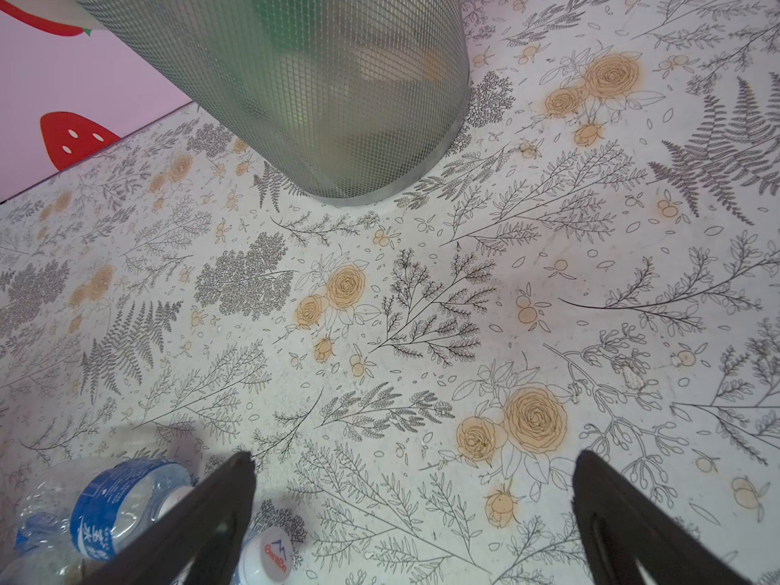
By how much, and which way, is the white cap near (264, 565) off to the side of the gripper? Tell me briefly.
9.6 centimeters to the left, approximately.

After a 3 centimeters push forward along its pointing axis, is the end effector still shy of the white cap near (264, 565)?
yep

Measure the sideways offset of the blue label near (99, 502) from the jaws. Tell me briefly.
22.9 centimeters to the left.

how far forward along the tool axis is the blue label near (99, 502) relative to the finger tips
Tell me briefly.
About 8.2 centimeters along the axis.

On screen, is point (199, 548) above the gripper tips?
Nope.

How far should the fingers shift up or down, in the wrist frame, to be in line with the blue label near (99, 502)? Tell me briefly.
It's 14.8 centimeters down.

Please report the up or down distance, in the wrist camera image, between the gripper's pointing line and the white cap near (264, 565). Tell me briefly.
About 15.4 centimeters down.

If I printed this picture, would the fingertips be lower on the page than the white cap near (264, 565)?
Nope.

